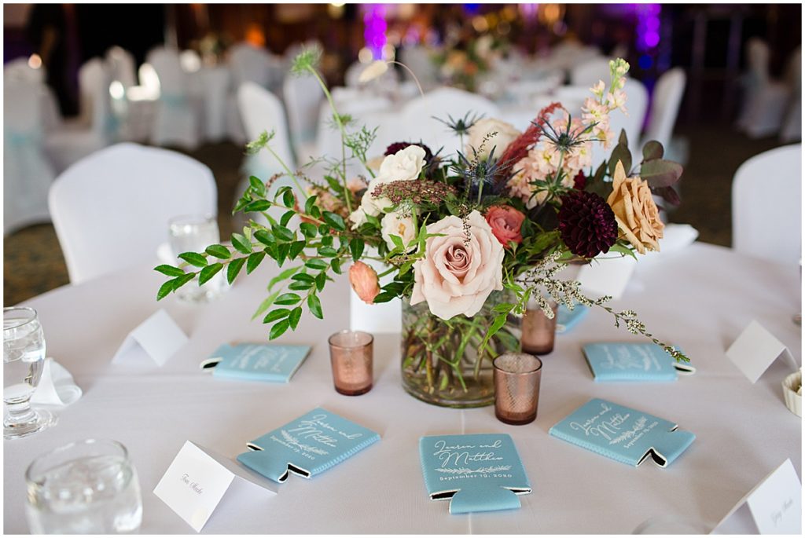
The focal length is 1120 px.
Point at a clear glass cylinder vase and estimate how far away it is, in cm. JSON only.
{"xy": [454, 354], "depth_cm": 107.8}
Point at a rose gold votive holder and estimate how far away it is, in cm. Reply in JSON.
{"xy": [516, 388], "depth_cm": 104.3}
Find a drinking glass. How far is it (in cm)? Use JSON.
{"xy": [84, 491], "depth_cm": 82.3}
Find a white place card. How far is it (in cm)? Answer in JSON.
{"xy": [204, 484], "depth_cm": 94.2}
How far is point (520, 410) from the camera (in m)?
1.05
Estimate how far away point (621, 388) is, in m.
1.14
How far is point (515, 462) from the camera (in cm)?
99.0
